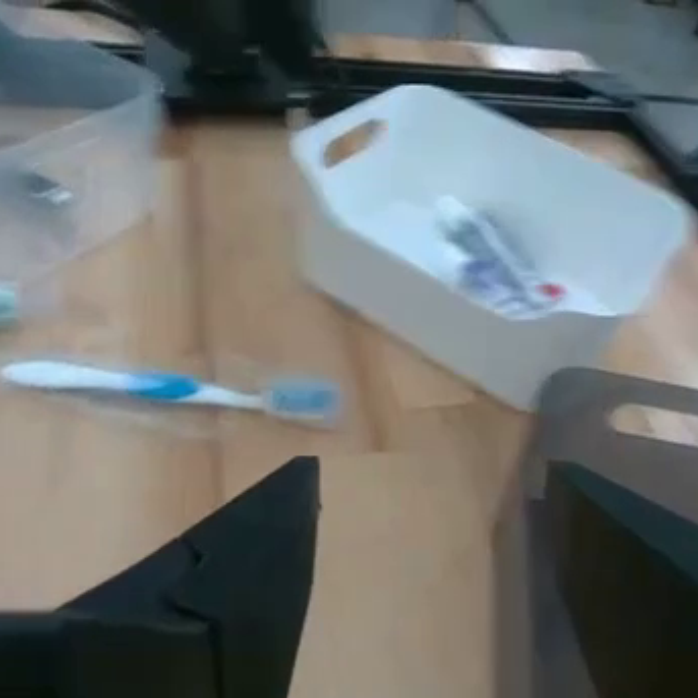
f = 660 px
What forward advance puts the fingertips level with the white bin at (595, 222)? 31 centimeters.
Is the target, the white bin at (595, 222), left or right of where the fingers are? Right.
